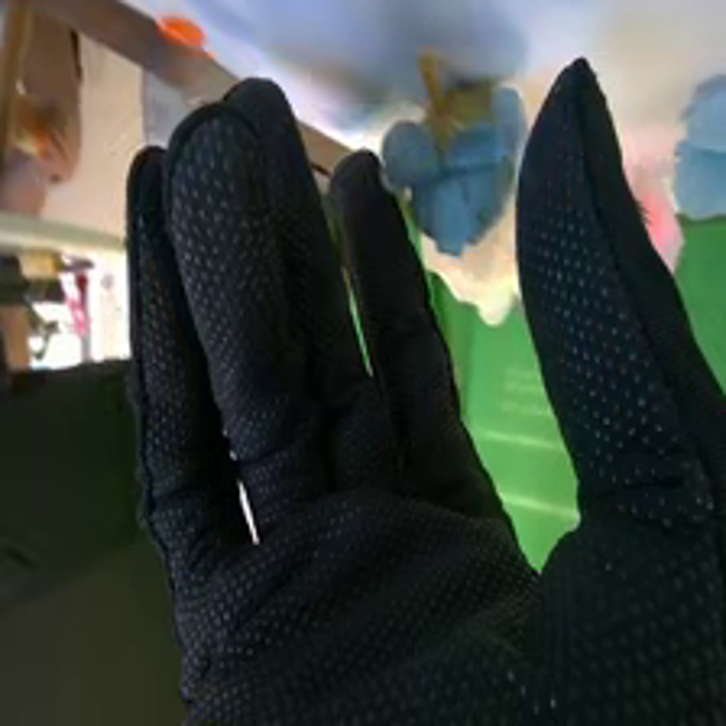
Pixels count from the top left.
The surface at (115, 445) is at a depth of 19.2 inches.
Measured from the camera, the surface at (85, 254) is 15.5 inches away.
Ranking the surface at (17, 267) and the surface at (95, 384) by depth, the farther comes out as the surface at (95, 384).
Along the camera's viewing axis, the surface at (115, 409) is 19.1 inches out.
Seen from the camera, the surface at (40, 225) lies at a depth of 13.9 inches.
